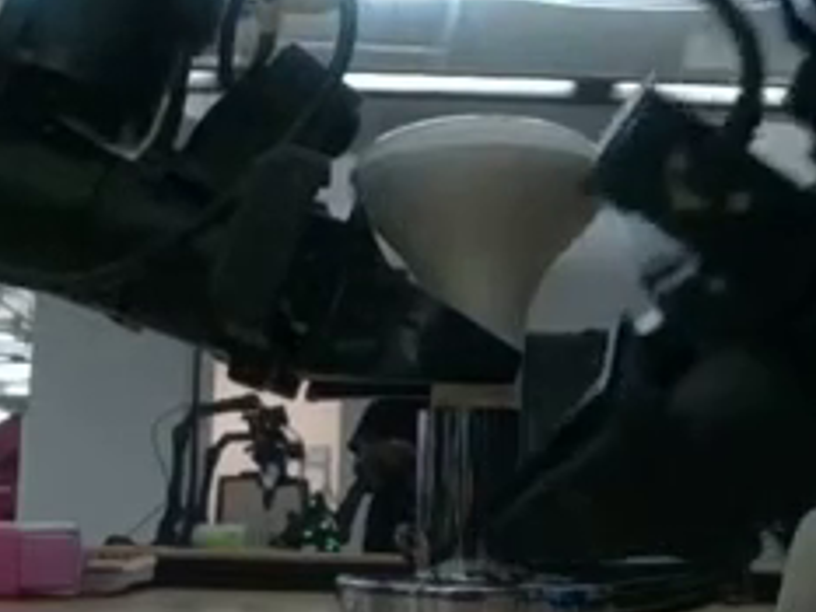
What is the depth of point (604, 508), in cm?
32.3
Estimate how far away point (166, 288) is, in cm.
39.7
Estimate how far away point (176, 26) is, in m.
0.427
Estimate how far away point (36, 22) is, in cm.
41.3
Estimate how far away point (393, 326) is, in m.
0.386
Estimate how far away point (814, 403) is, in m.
0.242
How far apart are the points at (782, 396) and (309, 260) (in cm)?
17.0
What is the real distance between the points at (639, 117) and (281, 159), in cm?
9.9
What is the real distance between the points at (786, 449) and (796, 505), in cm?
1.3
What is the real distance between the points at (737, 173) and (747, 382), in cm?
6.2
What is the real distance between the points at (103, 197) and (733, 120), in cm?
21.4
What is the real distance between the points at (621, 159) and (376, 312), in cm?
11.3
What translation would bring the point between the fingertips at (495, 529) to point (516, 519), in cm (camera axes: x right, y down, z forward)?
0.2, -0.5, -2.4
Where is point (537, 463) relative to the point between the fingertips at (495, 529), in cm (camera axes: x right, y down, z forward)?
1.4, -2.1, 0.5
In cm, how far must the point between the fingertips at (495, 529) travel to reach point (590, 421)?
4.5
